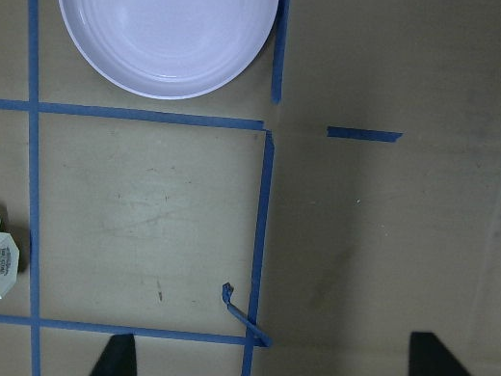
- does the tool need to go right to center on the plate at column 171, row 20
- No
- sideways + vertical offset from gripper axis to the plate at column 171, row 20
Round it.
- Left 8 centimetres; up 18 centimetres
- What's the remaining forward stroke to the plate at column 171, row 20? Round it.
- 28 centimetres
